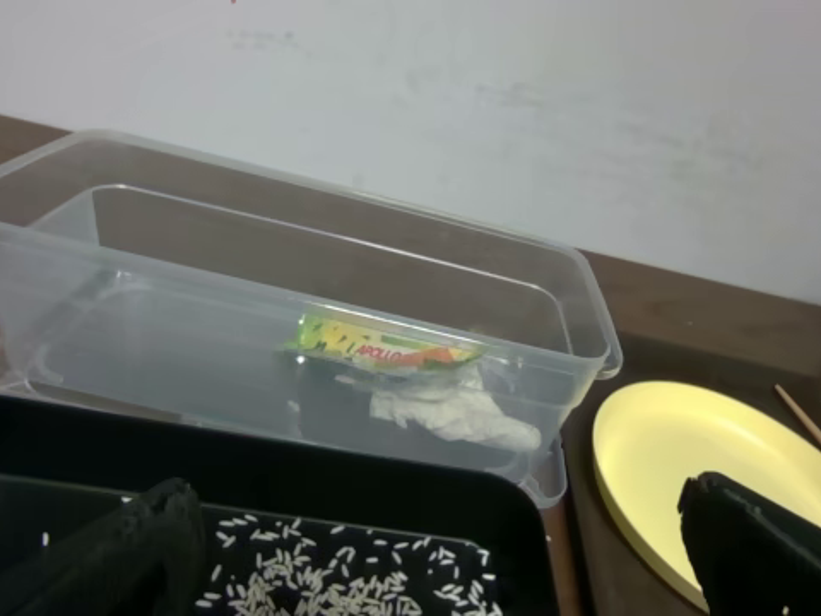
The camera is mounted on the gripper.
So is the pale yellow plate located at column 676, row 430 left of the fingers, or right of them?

right

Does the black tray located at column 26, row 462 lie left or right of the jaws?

left

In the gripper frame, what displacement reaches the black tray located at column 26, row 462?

left by 0.182 m, down by 0.096 m and forward by 0.118 m

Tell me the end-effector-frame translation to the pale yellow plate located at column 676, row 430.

right by 0.166 m, down by 0.174 m and forward by 0.239 m

